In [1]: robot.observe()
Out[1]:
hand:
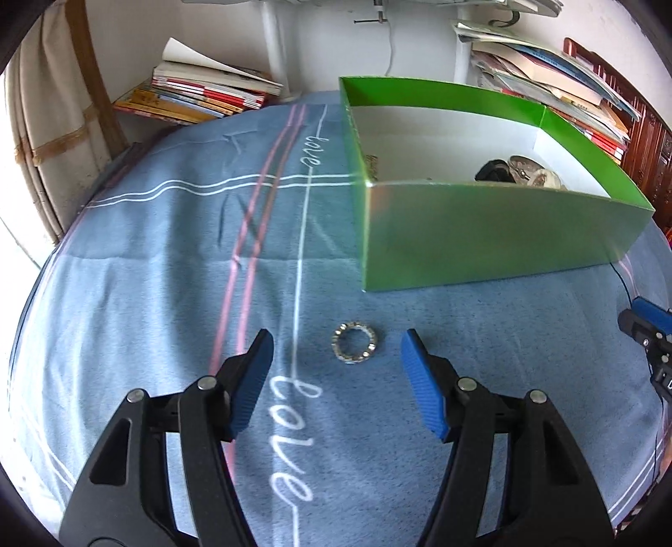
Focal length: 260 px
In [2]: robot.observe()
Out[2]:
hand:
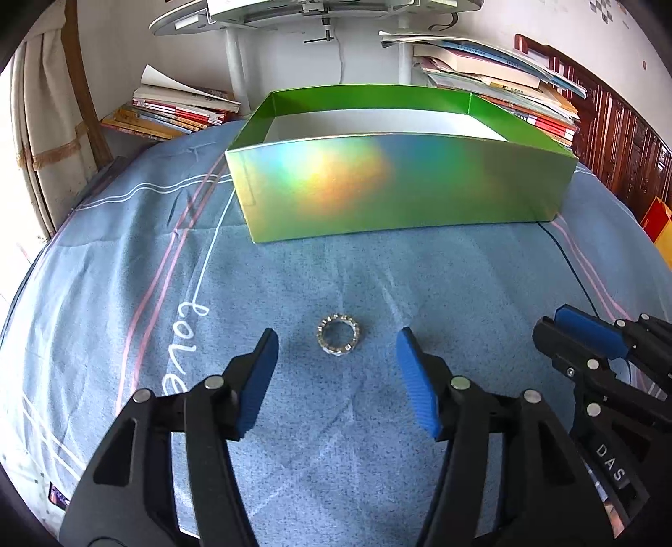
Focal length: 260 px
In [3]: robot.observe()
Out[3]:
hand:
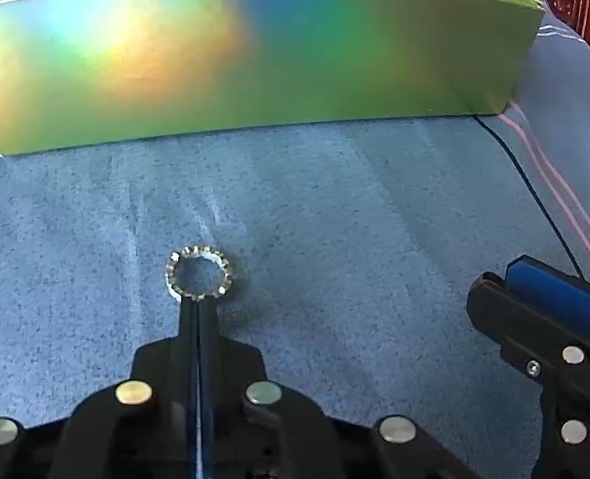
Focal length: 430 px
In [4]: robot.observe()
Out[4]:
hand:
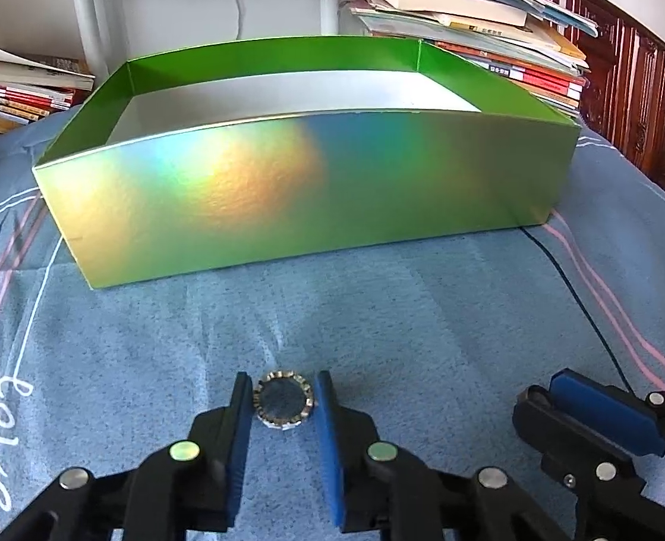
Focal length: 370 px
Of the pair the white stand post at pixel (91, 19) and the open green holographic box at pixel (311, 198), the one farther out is the white stand post.
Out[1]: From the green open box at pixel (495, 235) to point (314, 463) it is 138 mm.
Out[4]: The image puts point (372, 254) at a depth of 185 mm.
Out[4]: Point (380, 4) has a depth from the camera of 319 mm.
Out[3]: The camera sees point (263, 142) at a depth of 186 mm.
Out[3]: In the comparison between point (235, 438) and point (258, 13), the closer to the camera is point (235, 438).
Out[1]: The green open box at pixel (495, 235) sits 109 mm from the camera.
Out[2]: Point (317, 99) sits 270 mm from the camera.
